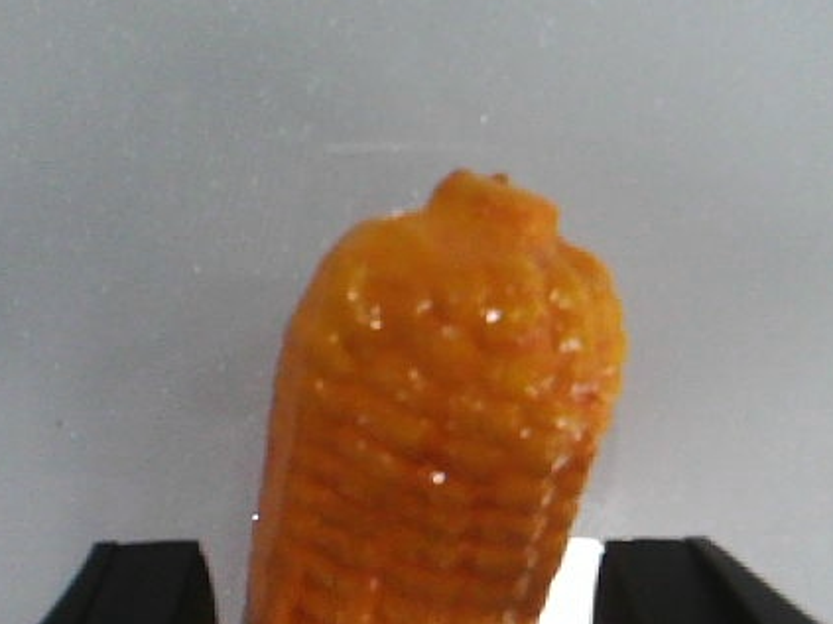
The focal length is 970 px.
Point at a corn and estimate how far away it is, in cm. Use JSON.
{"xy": [449, 369], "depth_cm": 10.9}
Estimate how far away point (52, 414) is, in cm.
16.4
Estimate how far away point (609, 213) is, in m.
0.155
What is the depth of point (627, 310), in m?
0.157
